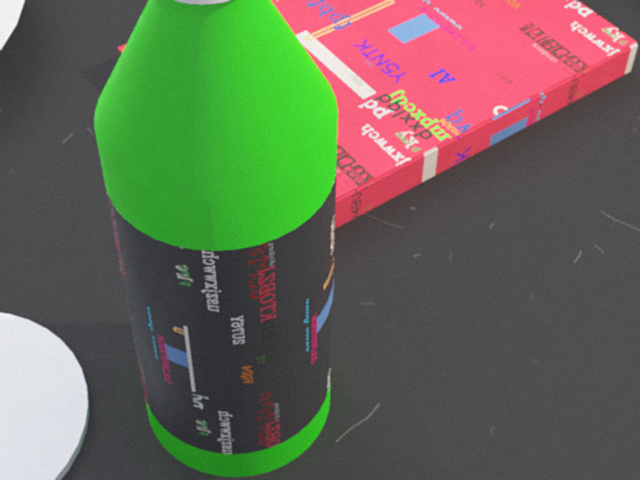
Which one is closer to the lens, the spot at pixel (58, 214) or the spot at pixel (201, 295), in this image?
The nearer one is the spot at pixel (201, 295).

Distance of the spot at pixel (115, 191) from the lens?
Roughly 30.5 cm from the viewpoint.

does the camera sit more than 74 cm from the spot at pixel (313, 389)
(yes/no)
No

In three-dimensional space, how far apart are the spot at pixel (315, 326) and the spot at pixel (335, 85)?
About 17.7 cm apart.

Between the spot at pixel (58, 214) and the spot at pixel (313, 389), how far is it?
About 15.4 cm.

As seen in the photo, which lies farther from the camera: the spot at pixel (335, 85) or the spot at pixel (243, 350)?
The spot at pixel (335, 85), by depth.

